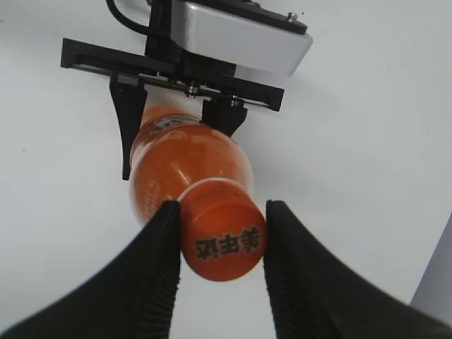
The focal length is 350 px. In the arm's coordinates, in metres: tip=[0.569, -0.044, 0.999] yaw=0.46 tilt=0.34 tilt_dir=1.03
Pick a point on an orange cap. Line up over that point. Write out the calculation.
Orange cap: at (223, 229)
Going straight down, the gripper lands at: (224, 228)
Error right in the image ≈ -0.004 m
Error up in the image ≈ 0.005 m
Image right, in the arm's axes = (cos(yaw), sin(yaw)) = (cos(0.46), sin(0.46)) = (0.896, 0.444)
Image up, in the arm's axes = (-sin(yaw), cos(yaw)) = (-0.444, 0.896)
Move = error right · image right + error up · image up = -0.004 · (0.896, 0.444) + 0.005 · (-0.444, 0.896) = (-0.006, 0.003) m
Goal = tip + move = (0.569, -0.044) + (-0.006, 0.003) = (0.563, -0.041) m
Distance to move = √((-0.006)² + 0.003²) = 0.007 m
Lined up before moving (within 0.02 m)? 0.007 < 0.02, so yes
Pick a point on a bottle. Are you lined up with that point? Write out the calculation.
Bottle: at (184, 160)
Going straight down, the gripper lands at: (224, 228)
Error right in the image ≈ -0.007 m
Error up in the image ≈ 0.017 m
Image right, in the arm's axes = (cos(yaw), sin(yaw)) = (cos(0.46), sin(0.46)) = (0.896, 0.444)
Image up, in the arm's axes = (-sin(yaw), cos(yaw)) = (-0.444, 0.896)
Move = error right · image right + error up · image up = -0.007 · (0.896, 0.444) + 0.017 · (-0.444, 0.896) = (-0.014, 0.012) m
Goal = tip + move = (0.569, -0.044) + (-0.014, 0.012) = (0.555, -0.032) m
Distance to move = √((-0.014)² + 0.012²) = 0.018 m
Lined up (within 0.02 m)? 0.018 < 0.02, so yes
